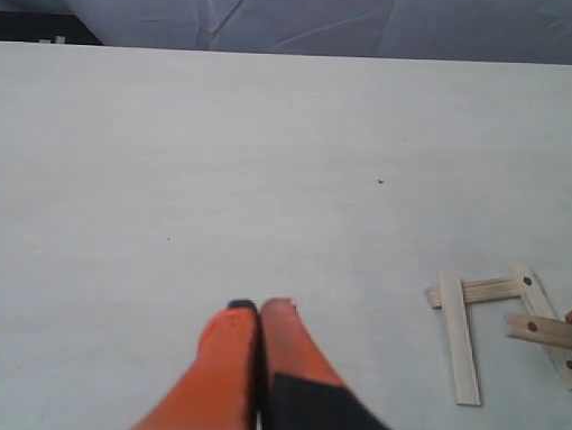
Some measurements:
**Question:** the spot at pixel (409, 84) further from lens than the spot at pixel (343, 223)
**Answer:** Yes.

**Question:** the spot at pixel (40, 422) further from lens than the spot at pixel (529, 244)
**Answer:** No.

**Question:** the spot at pixel (74, 193) further from lens than the spot at pixel (251, 403)
**Answer:** Yes.

**Question:** the depth at the spot at pixel (263, 75)?
**Answer:** Roughly 63.9 centimeters from the viewpoint.

**Question:** distance the spot at pixel (263, 75) and the spot at pixel (409, 84)
**Answer:** About 18.1 centimeters.

